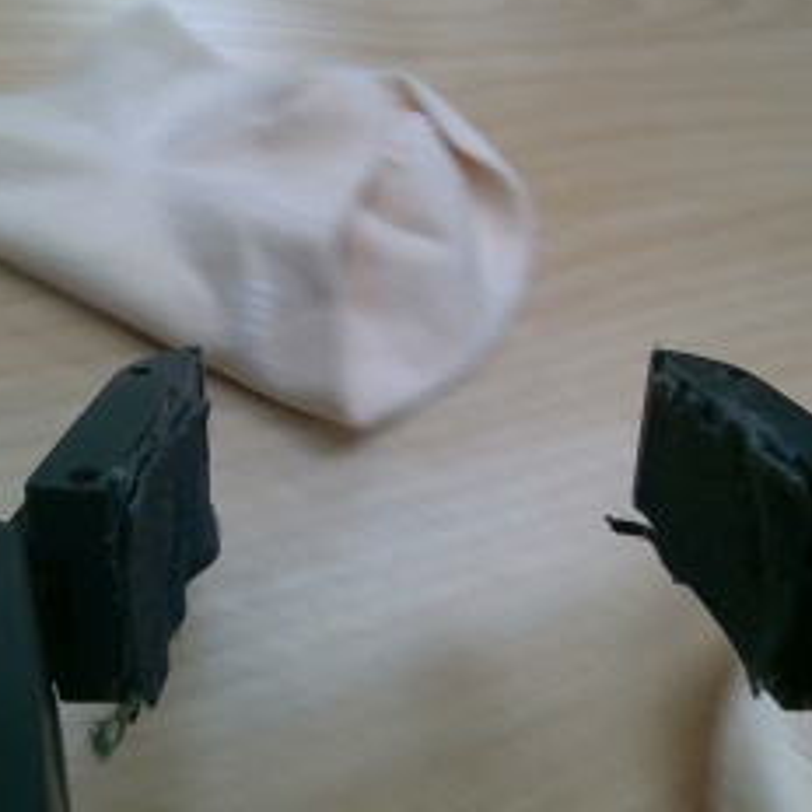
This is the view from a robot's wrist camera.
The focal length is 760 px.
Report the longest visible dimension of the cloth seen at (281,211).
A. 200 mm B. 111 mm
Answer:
B
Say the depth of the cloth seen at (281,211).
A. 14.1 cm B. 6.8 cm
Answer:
A
